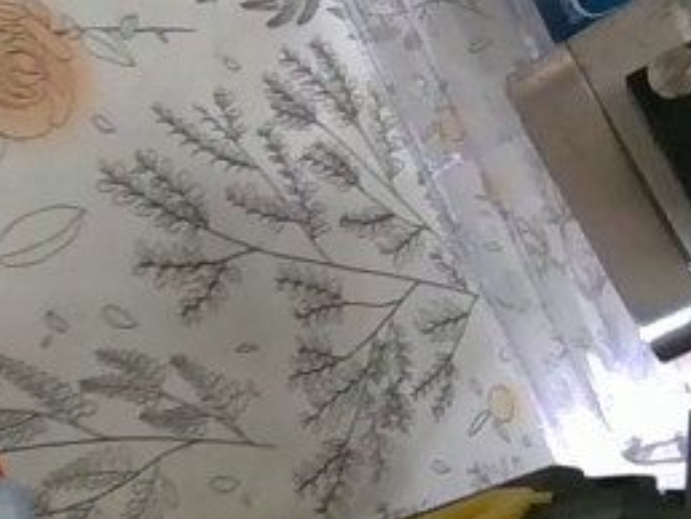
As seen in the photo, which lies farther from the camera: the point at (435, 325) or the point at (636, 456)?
point at (636, 456)

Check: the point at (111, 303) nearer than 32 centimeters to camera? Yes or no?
Yes

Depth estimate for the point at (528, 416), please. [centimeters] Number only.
26.2

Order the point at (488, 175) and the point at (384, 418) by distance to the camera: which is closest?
point at (384, 418)

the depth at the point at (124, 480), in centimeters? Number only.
17.7

